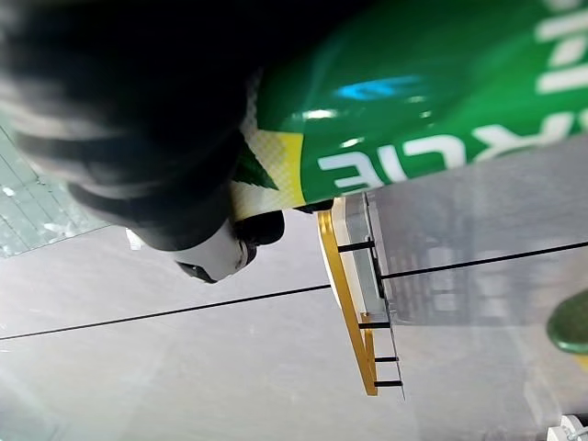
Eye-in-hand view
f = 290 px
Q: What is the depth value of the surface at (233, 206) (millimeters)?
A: 94 mm.
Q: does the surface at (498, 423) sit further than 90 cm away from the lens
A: No.
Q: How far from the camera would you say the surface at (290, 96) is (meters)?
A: 0.067 m.
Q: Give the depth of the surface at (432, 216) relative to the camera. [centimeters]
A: 35.2 cm.
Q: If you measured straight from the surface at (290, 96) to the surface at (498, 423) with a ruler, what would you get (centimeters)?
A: 70.0 cm.
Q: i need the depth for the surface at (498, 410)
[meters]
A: 0.500 m.
